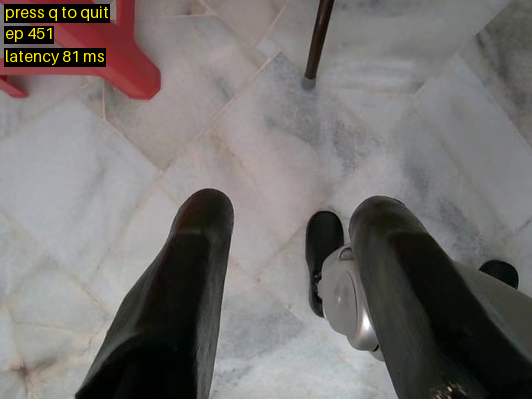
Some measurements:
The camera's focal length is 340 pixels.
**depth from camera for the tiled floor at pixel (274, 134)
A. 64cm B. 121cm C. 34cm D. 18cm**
A. 64cm

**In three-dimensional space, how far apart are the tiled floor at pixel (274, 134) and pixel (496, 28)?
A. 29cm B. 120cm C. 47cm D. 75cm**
C. 47cm

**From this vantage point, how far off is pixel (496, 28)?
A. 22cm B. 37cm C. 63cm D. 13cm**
C. 63cm

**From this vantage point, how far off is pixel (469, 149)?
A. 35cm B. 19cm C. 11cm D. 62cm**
D. 62cm

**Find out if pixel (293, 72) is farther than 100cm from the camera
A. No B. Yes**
A. No

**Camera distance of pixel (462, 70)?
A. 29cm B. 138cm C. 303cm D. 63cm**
D. 63cm

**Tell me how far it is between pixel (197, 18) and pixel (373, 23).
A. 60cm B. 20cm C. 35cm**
C. 35cm

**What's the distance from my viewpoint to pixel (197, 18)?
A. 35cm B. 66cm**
B. 66cm

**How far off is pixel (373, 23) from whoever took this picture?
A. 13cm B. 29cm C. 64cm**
C. 64cm

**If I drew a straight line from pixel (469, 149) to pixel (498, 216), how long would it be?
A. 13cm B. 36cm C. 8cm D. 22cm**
A. 13cm

